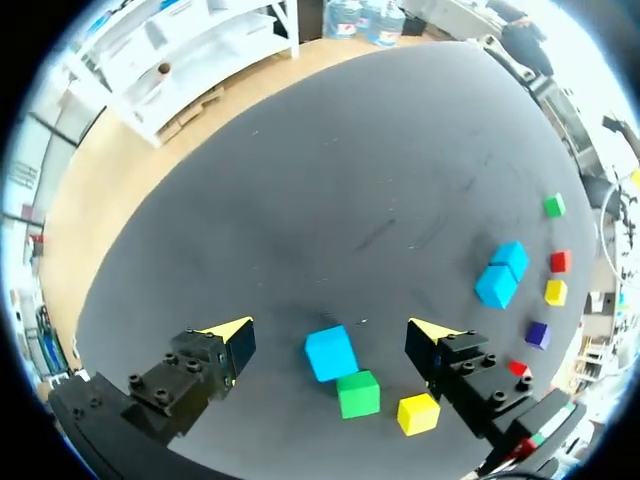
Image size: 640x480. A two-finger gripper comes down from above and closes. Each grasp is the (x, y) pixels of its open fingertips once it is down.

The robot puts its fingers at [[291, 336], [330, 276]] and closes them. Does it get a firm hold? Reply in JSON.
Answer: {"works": false, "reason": "slips"}

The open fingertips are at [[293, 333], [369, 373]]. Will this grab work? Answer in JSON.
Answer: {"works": false, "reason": "blocked"}

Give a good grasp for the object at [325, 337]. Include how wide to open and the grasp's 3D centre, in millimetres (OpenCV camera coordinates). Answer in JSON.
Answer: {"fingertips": [[298, 357], [362, 339]], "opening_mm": 53, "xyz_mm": [1, 83, 152]}

